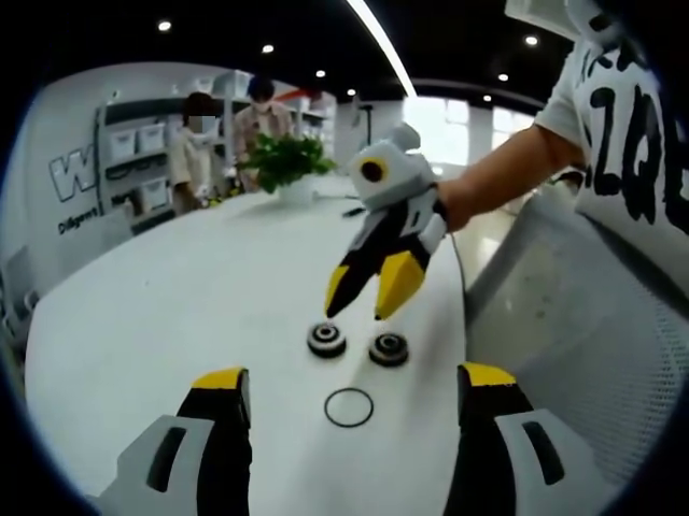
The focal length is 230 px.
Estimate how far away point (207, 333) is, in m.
0.253
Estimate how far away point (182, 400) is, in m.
0.158
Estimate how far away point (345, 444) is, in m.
0.145
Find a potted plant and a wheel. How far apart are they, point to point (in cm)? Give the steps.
Potted plant: at (285, 160), depth ~ 74.9 cm
Wheel: at (326, 341), depth ~ 23.5 cm
Difference in the image plane ~ 50.3 cm
Depth difference = 74.9 - 23.5 = 51.4 cm
Total distance = sqrt(difference in the image plane**2 + depth difference**2) = sqrt(50.3**2 + 51.4**2) = 71.9 cm
